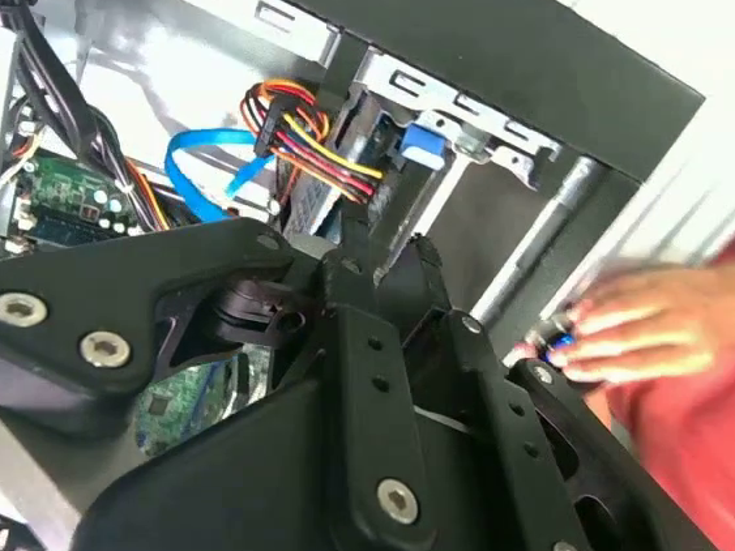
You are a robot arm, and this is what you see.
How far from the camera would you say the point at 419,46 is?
approx. 16.3 centimetres
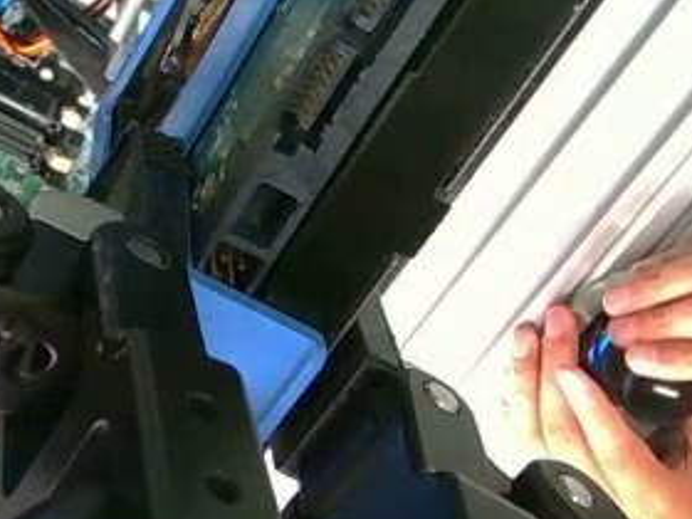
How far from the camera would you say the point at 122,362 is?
approx. 9.0 centimetres
